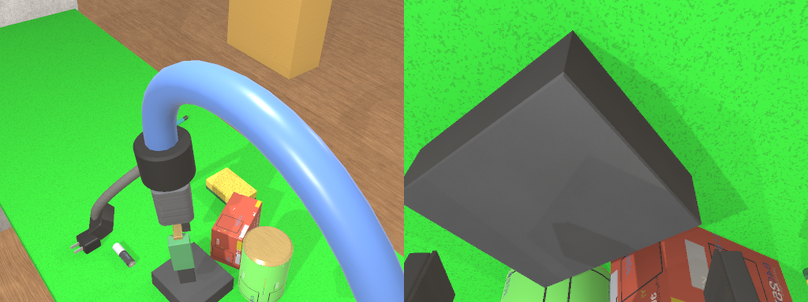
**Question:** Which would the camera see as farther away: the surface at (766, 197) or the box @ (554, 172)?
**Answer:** surface at (766, 197)

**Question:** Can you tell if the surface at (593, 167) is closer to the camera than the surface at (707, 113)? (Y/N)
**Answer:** Y

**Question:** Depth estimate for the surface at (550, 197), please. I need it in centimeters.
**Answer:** 14.8

